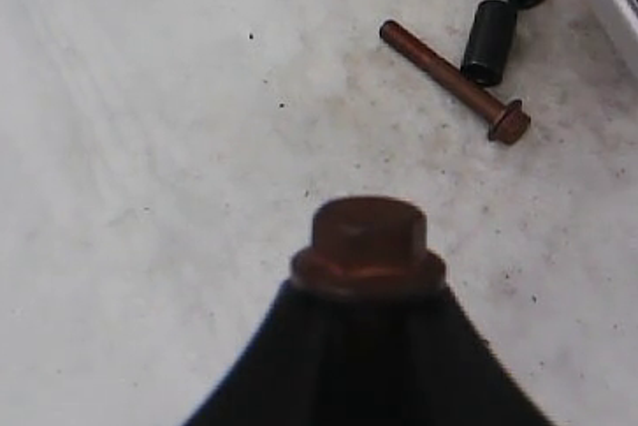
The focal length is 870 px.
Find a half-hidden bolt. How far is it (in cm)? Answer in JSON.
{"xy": [508, 124], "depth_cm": 33.6}
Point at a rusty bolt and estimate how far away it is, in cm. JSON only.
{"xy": [368, 256], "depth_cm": 10.3}
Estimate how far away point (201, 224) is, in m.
0.324
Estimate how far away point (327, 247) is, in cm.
10.6
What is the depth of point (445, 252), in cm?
32.4
